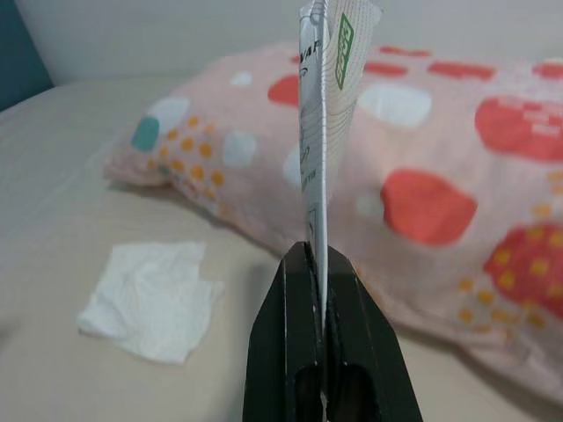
lens-to-spot at pixel (485, 393) distance = 247 millimetres
the thin printed wrapper at (321, 114) camera range = 96 millimetres
estimated 3D distance, the thin printed wrapper at (321, 114) to the spot at pixel (495, 106) = 232 millimetres
the spot at pixel (424, 180) depth from viewpoint = 244 millimetres
direct distance the spot at pixel (135, 364)–the spot at pixel (424, 180) = 251 millimetres
the spot at pixel (135, 364)/the spot at pixel (213, 73) farther from lens = the spot at pixel (213, 73)
